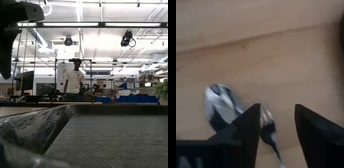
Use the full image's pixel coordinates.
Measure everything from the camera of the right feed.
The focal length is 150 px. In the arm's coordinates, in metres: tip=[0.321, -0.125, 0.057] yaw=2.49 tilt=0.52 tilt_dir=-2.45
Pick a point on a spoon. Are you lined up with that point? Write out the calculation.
Spoon: at (221, 109)
Spot straight below the gripper: (267, 110)
Error right in the image ≈ -0.052 m
Error up in the image ≈ 0.001 m
Image right, in the arm's axes = (cos(yaw), sin(yaw)) = (cos(2.49), sin(2.49)) = (-0.795, 0.606)
Image up, in the arm's axes = (-sin(yaw), cos(yaw)) = (-0.606, -0.795)
Move = error right × image right + error up × image up = -0.052 × (-0.795, 0.606) + 0.001 × (-0.606, -0.795) = (0.041, -0.032) m
New position = tip + move = (0.321, -0.125) + (0.041, -0.032) = (0.362, -0.157) m
Length of the move = √(0.041² + (-0.032)²) = 0.052 m
Lined up (within 0.02 m)? 0.052 ≥ 0.02, so no
